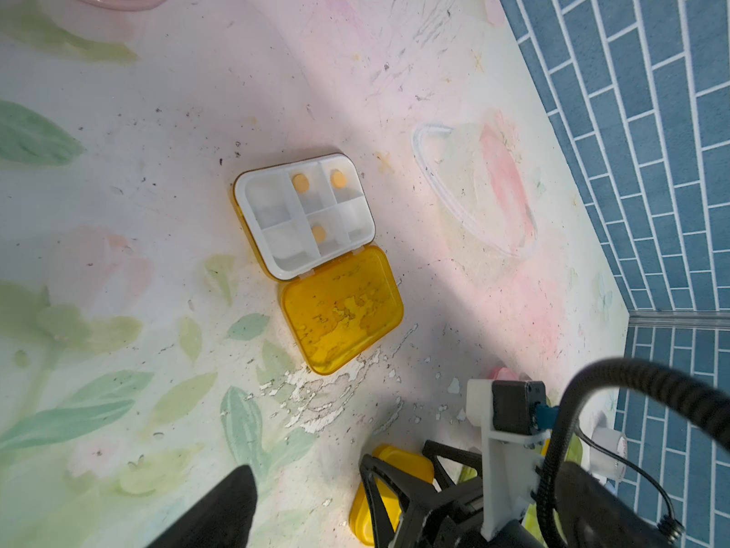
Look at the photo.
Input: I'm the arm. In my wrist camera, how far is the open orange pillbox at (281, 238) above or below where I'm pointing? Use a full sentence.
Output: In the eye-in-hand camera, the up/down gap between the gripper's aim and the open orange pillbox at (281, 238) is 2.6 centimetres up.
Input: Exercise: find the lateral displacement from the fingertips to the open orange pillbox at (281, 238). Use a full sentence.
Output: With respect to the gripper tips, the lateral displacement of the open orange pillbox at (281, 238) is 8.3 centimetres left.
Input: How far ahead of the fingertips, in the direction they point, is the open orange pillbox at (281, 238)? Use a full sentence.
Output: The forward offset of the open orange pillbox at (281, 238) from the gripper's fingertips along the gripper's pointing direction is 13.7 centimetres.
